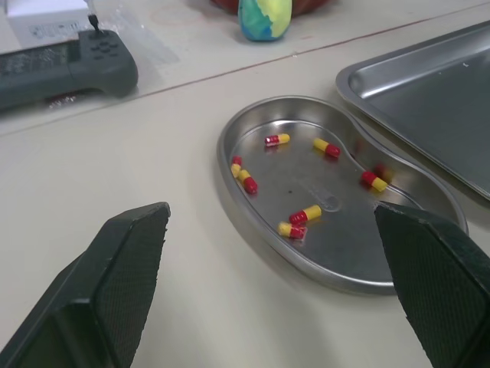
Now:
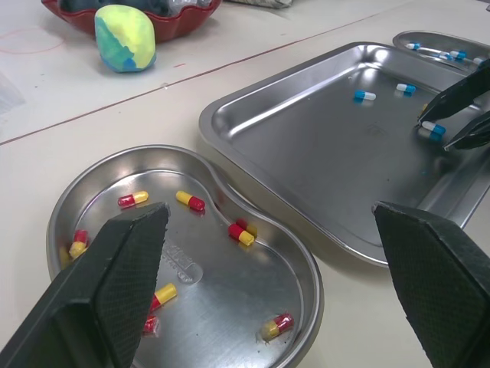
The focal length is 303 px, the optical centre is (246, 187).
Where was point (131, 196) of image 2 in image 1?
[276, 137]
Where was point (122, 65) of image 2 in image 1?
[260, 33]
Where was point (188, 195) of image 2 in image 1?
[325, 143]
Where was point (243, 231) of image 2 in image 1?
[377, 178]
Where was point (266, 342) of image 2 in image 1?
hidden
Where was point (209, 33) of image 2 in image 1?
[332, 10]
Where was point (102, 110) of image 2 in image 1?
[242, 70]
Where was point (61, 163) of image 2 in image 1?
[214, 107]
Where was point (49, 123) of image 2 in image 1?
[200, 77]
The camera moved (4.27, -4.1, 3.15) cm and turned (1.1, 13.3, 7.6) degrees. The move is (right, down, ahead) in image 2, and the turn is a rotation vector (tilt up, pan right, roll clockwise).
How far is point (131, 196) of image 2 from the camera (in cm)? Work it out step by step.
Match in image 1: (276, 137)
Lens distortion: small
Corrected for the turn = (276, 137) rotated by (-1.1, -13.3, -7.6) degrees = (199, 144)
Shift in x = 199 - 131 = 68 px
Pixels from centre = 199 - 246 = -47 px
Depth = (focal length * move right - pixels from centre * move ahead) / shift = (303 * 4.27 - (-47) * 3.15) / 68 = (1293.81 - (-148.05)) / 68 = 1441.86 / 68 = 21.2 cm
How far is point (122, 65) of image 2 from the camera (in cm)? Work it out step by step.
Match in image 1: (260, 33)
Lens distortion: small
Corrected for the turn = (260, 33) rotated by (-1.1, -13.3, -7.6) degrees = (169, 41)
Shift in x = 169 - 122 = 47 px
Pixels from centre = 169 - 246 = -77 px
Depth = (focal length * move right - pixels from centre * move ahead) / shift = (303 * 4.27 - (-77) * 3.15) / 47 = (1293.81 - (-242.55)) / 47 = 1536.36 / 47 = 32.7 cm
